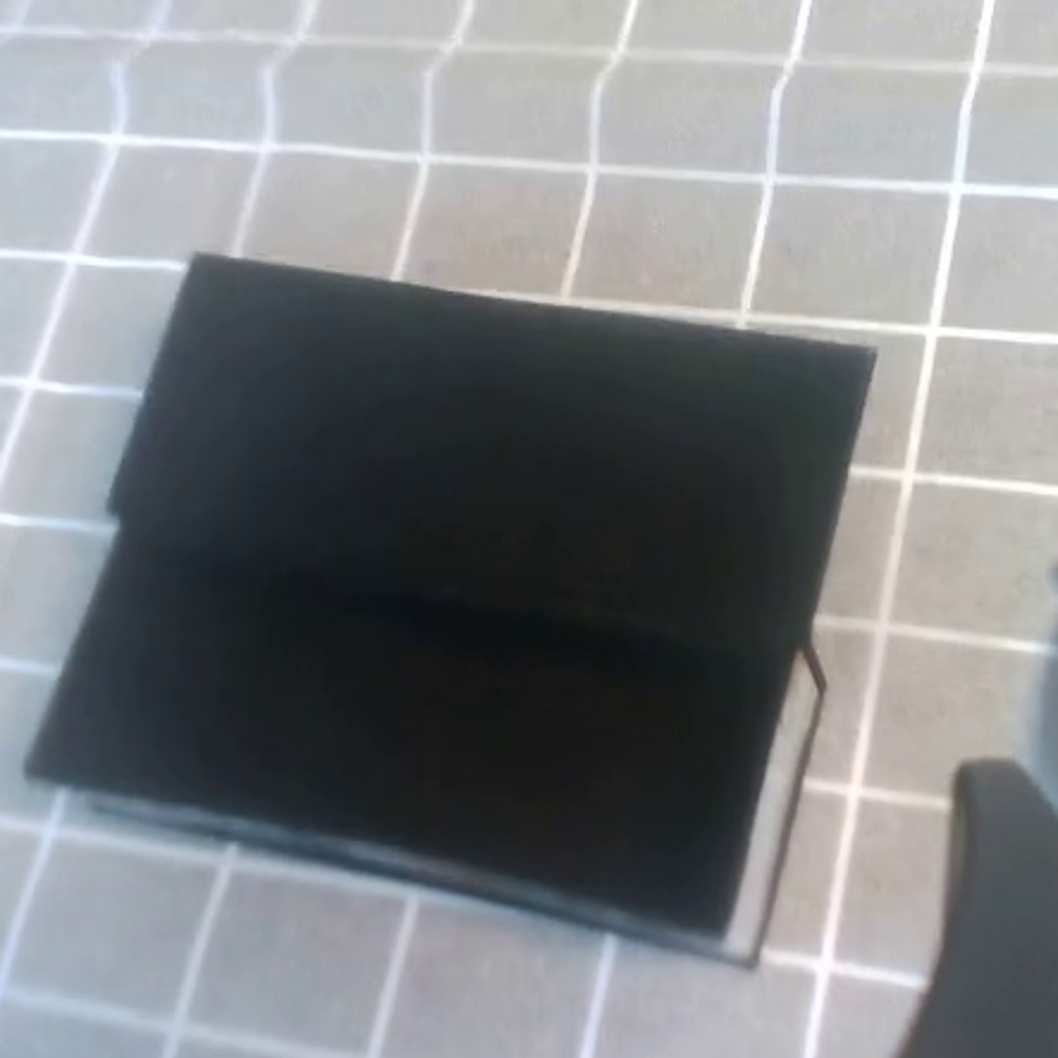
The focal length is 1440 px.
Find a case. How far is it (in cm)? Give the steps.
Pixel: (462, 576)
Edges: (112, 491), (818, 659)
Span in pixels = √((818 − 112)² + (659 − 491)²) = 726 px
True span ≈ 16.8 cm
Distance from the camera = focal length × true span ÷ span in pixels = 1440 × 16.8 ÷ 726 = 33.3 cm
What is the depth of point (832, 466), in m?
0.309
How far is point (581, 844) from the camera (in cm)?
29.6
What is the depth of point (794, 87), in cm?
38.6
